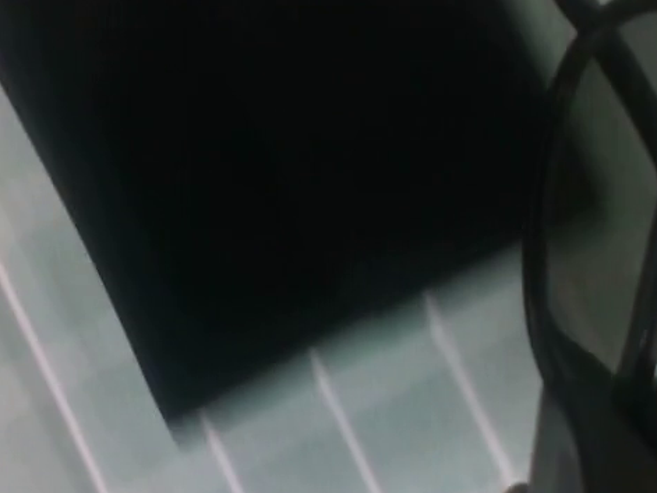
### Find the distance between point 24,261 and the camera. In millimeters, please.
282 millimeters

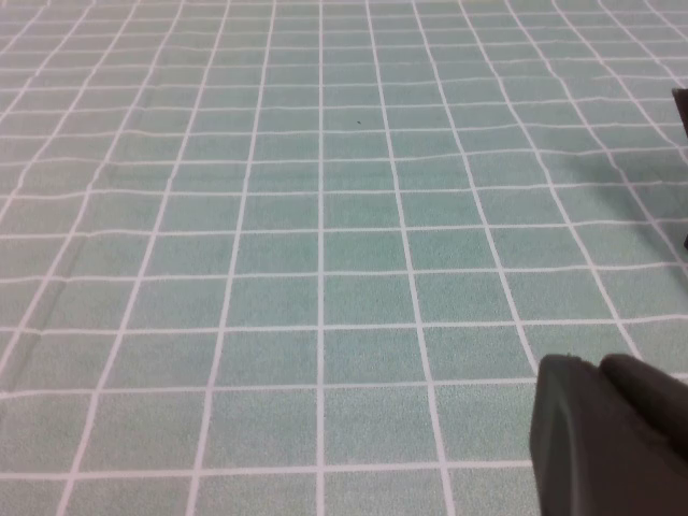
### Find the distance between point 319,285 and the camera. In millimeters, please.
340 millimeters

